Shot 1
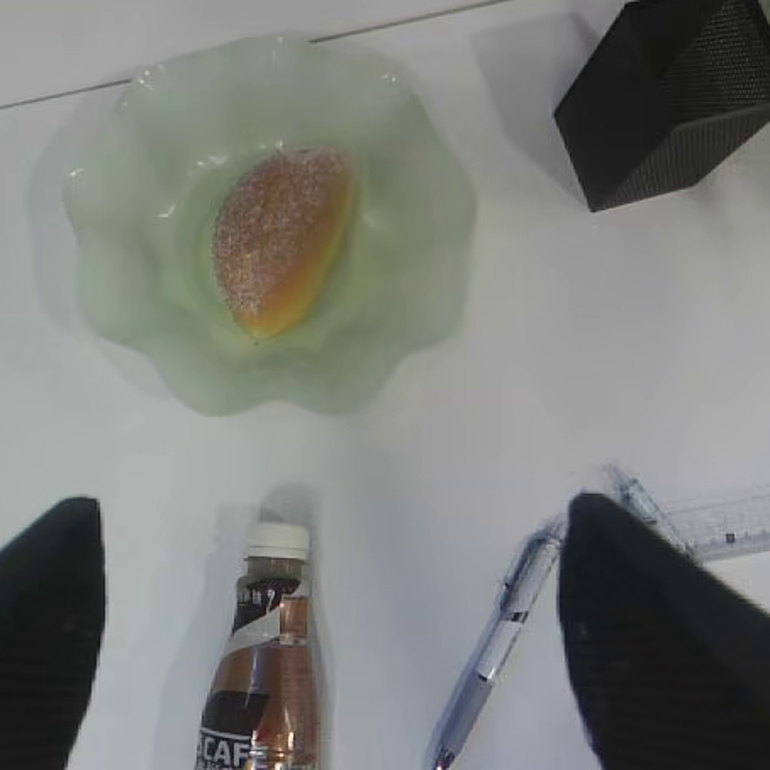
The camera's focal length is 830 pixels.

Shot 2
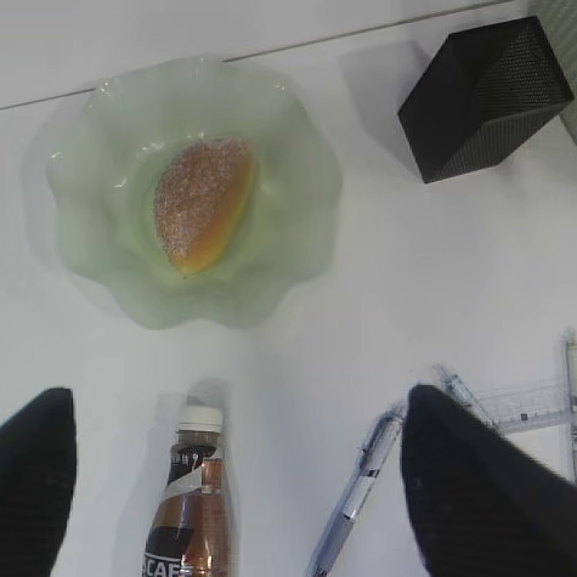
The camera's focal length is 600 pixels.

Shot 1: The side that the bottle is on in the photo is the left.
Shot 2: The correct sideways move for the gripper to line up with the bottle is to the left.
